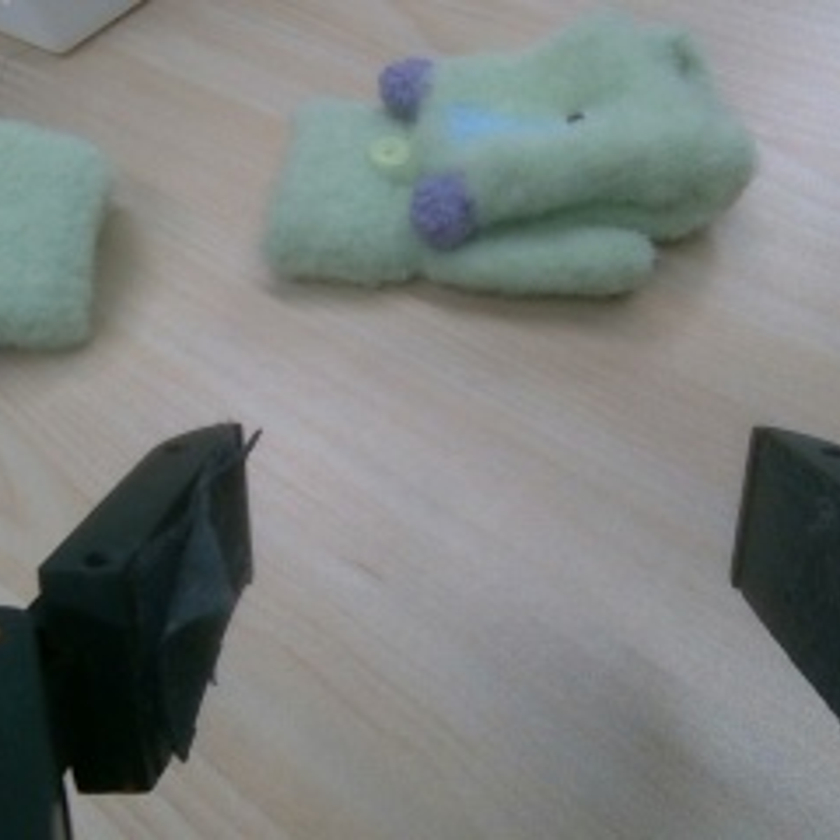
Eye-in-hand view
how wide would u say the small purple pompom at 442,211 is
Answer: 0.5 in
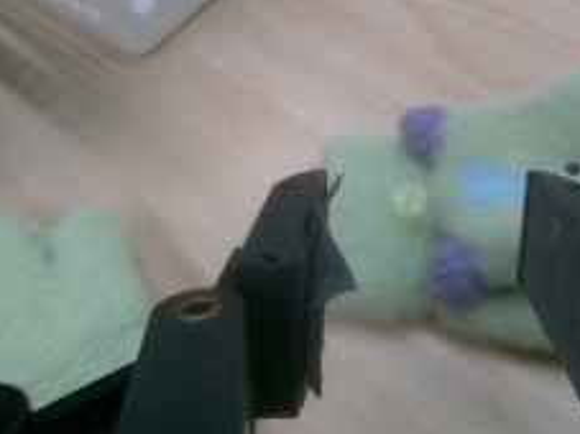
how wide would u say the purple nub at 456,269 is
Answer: 0.5 in
